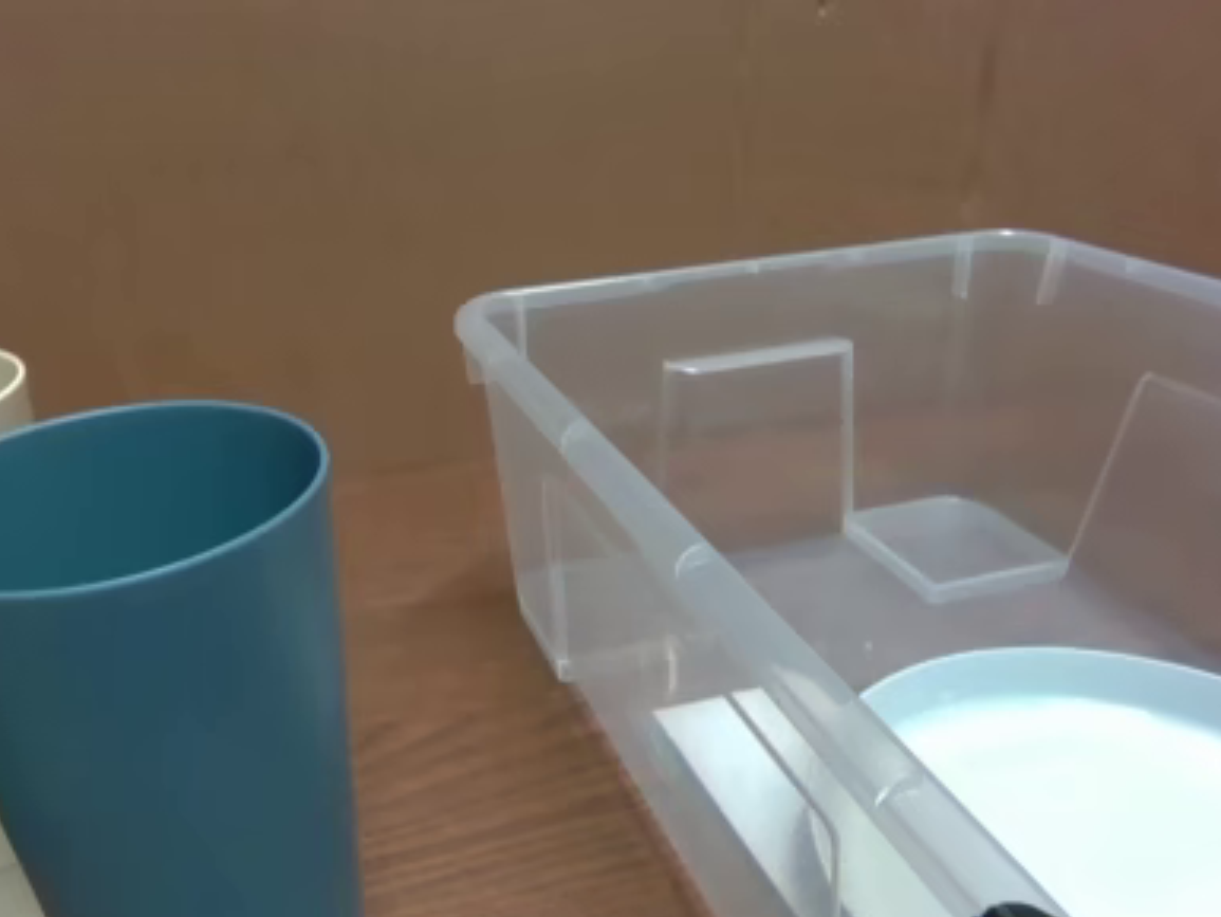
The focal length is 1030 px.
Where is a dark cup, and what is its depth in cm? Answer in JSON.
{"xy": [74, 661], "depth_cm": 17.6}
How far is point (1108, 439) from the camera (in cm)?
44.2
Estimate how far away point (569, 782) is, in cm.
36.8
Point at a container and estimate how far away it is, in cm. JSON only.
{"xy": [886, 461], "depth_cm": 48.9}
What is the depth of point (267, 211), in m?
0.55
